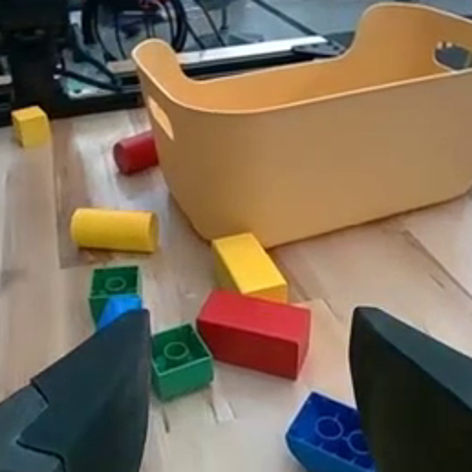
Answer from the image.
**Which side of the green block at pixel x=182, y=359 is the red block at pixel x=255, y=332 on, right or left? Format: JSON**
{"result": "right"}

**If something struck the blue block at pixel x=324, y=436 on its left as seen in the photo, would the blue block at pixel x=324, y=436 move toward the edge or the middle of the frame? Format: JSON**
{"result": "the edge"}

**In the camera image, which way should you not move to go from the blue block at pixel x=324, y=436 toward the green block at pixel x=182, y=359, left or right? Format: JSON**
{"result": "right"}

